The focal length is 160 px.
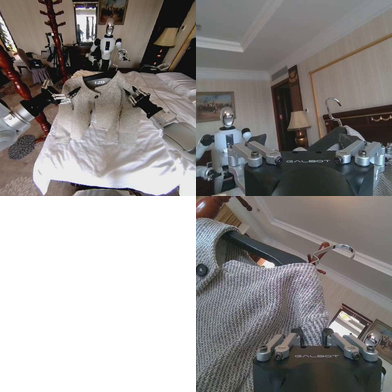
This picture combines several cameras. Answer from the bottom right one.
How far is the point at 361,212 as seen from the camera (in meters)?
2.04

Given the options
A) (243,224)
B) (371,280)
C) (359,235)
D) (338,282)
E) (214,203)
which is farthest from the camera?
(243,224)

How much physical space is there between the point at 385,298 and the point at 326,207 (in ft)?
7.39

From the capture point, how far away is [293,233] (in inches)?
145.68

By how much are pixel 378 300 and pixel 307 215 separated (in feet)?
7.58

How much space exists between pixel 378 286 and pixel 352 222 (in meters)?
1.52

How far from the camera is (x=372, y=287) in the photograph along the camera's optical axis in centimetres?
338.7

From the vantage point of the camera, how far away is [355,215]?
7.085 ft

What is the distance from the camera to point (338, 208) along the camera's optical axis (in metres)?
2.28

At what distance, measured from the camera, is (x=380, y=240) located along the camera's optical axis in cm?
223.0

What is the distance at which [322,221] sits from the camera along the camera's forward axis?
2785mm

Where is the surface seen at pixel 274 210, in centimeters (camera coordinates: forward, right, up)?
(368.9, -45.0, 192.4)

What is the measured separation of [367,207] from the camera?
192.3 centimetres

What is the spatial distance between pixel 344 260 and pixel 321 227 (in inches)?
30.58

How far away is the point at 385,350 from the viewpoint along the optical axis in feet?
9.80

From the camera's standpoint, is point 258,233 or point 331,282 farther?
point 258,233

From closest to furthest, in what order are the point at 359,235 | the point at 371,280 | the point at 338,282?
the point at 359,235 < the point at 371,280 < the point at 338,282

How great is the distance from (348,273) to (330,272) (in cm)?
63.2

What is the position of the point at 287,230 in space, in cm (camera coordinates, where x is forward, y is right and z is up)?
(378.5, -13.5, 148.7)

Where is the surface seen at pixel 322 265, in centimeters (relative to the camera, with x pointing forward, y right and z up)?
(423.6, 74.9, 76.7)

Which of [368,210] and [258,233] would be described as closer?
[368,210]

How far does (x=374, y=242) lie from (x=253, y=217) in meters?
3.70

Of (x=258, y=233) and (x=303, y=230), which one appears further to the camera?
(x=258, y=233)
